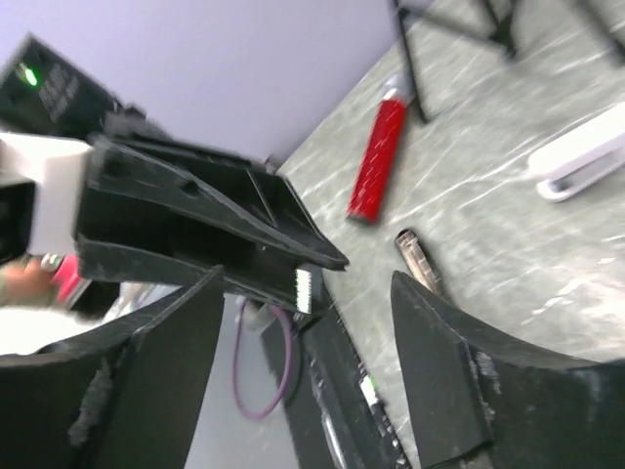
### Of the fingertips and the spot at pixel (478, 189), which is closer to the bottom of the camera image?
the fingertips

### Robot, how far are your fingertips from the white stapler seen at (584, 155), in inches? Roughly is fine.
12

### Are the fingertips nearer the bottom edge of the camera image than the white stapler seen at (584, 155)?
yes

